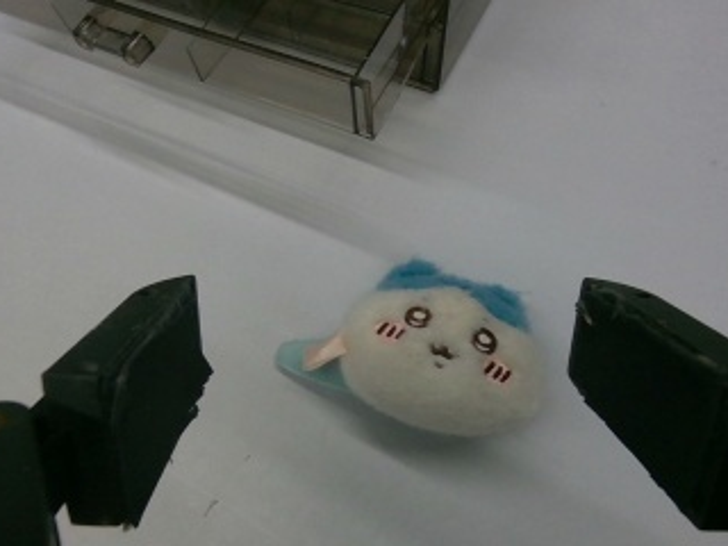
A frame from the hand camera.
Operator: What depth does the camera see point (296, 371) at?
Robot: Around 7.0 in.
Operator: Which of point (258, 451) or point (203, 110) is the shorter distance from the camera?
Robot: Point (258, 451), by the look of it.
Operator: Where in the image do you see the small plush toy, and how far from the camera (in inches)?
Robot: (442, 356), 5.8 in
